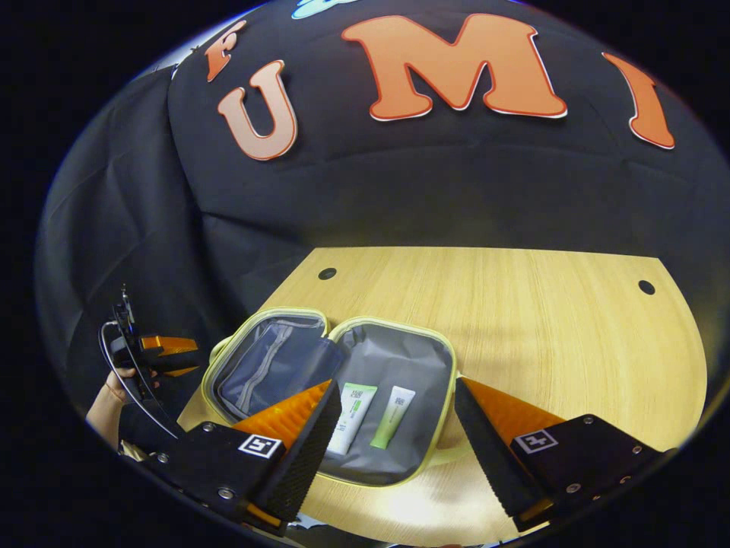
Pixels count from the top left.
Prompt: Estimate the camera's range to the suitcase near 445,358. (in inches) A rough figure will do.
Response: The depth is 13 in.

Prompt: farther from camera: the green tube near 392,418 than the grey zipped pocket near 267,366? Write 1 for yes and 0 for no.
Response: 0

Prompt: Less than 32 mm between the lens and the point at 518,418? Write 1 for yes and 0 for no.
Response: 0

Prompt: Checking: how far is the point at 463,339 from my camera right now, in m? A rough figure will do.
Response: Somewhere near 0.40 m.

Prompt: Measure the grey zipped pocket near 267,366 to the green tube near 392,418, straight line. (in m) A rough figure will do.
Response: Somewhere around 0.25 m.

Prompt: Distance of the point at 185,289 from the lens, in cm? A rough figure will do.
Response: That's 81 cm.

